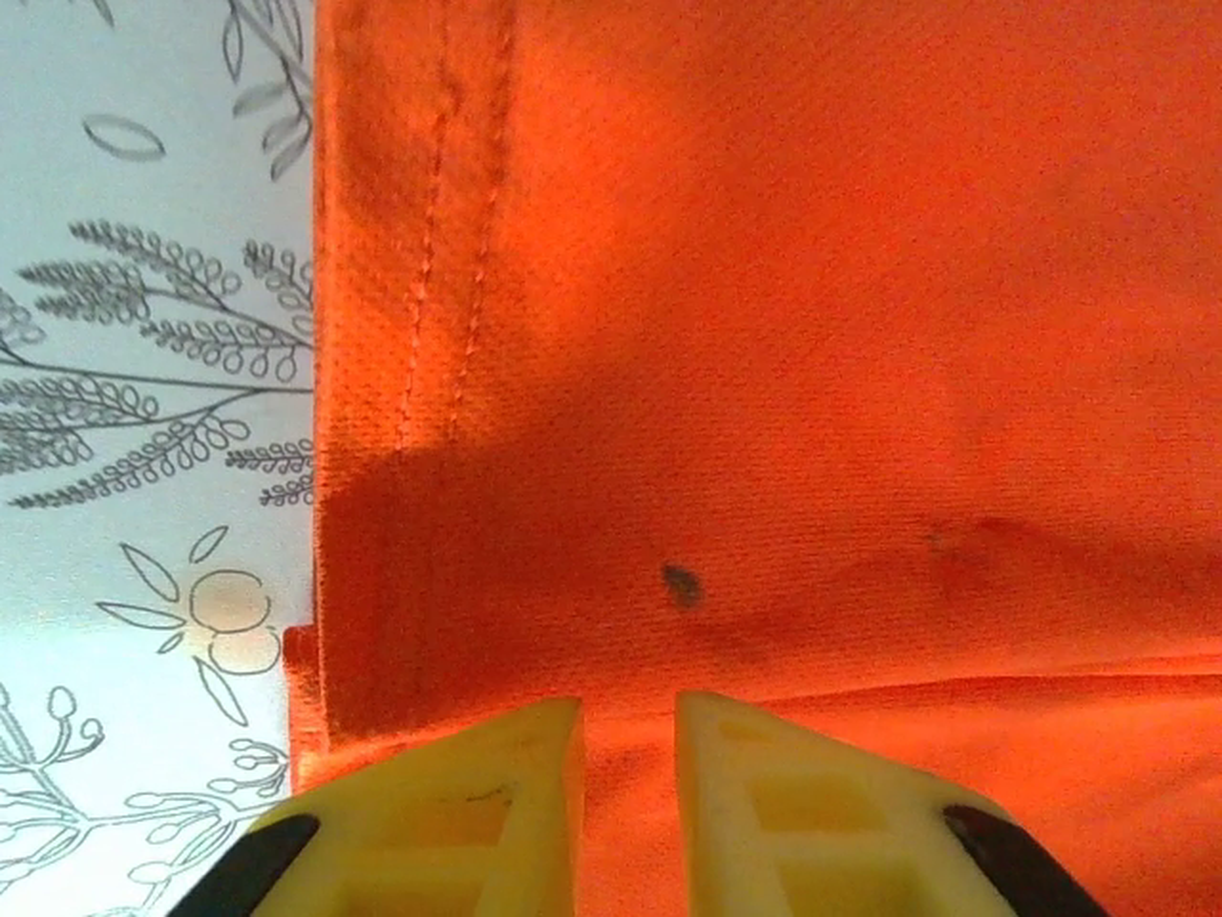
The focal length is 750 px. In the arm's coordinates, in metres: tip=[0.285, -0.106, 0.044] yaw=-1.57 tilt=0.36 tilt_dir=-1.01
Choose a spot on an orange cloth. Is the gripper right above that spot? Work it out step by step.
Orange cloth: pixel (804, 304)
Spot straight below the gripper: (587, 650)
Error right in the image: about 0.037 m
Error up in the image: about 0.050 m
Image right, in the arm's axes = (cos(yaw), sin(yaw)) = (cos(-1.57), sin(-1.57)) = (0.001, -1.000)
Image up, in the arm's axes = (-sin(yaw), cos(yaw)) = (1.000, 0.001)
Move = error right * image right + error up * image up = 0.037 * (0.001, -1.000) + 0.050 * (1.000, 0.001) = (0.050, -0.037) m
Goal = tip + move = (0.285, -0.106) + (0.050, -0.037) = (0.335, -0.143) m
Distance to move = sqrt(0.050^2 + (-0.037)^2) = 0.062 m
Lined up (within 0.02 m)? 0.062 >= 0.02, so no
